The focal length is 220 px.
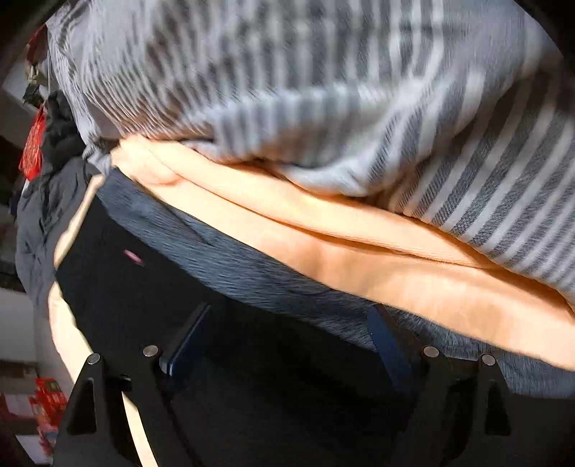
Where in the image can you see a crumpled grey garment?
[40, 229]

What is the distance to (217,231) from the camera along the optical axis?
0.559 ft

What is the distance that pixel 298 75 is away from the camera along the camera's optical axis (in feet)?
0.256

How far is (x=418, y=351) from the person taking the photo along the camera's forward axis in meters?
0.072

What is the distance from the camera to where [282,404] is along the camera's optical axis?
11.2cm

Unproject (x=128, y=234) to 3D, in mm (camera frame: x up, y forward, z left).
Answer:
(11, 184, 165)

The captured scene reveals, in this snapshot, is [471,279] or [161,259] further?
[161,259]

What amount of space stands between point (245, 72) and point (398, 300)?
0.167 m

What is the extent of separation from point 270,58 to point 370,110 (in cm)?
5.2

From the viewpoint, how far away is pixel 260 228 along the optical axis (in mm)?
166

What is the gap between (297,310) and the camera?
14.6cm

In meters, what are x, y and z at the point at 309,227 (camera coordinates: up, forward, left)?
(0.012, 0.150, -0.014)

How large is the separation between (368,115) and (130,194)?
233 millimetres

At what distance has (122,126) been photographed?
0.656ft

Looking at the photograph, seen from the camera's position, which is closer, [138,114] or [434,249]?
[434,249]

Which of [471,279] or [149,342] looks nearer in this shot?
[471,279]

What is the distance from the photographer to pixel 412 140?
0.250 feet

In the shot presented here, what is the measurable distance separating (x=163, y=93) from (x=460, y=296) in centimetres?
25.5
